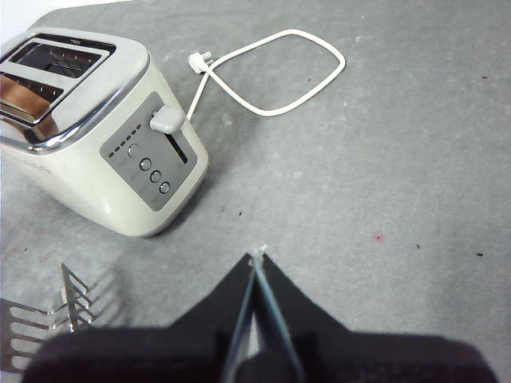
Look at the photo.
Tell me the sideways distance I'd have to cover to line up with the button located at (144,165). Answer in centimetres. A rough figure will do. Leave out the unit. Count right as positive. -12
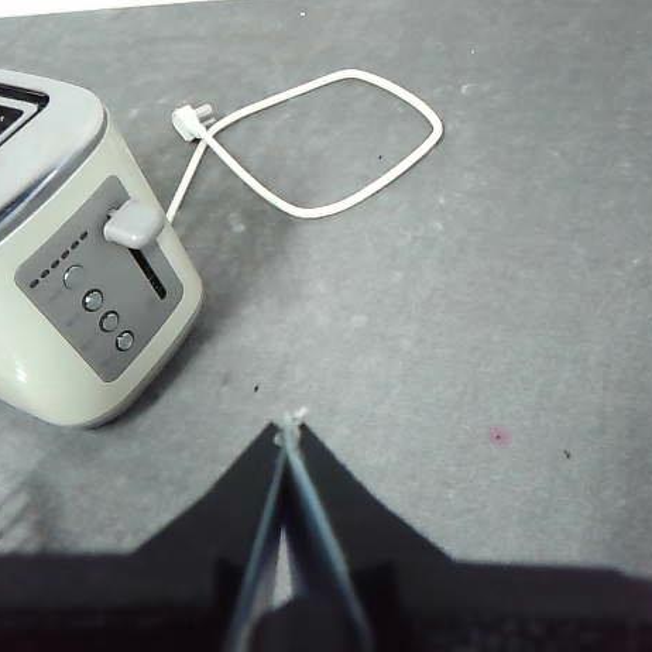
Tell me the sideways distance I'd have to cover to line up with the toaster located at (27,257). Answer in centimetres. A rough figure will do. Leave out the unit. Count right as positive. -14
